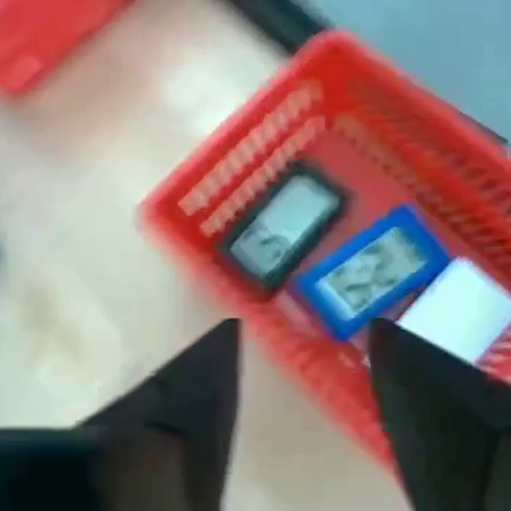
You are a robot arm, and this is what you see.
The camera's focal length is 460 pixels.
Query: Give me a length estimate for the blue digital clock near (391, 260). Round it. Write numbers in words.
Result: Six centimetres
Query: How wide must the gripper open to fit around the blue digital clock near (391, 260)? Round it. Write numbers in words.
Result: Three centimetres
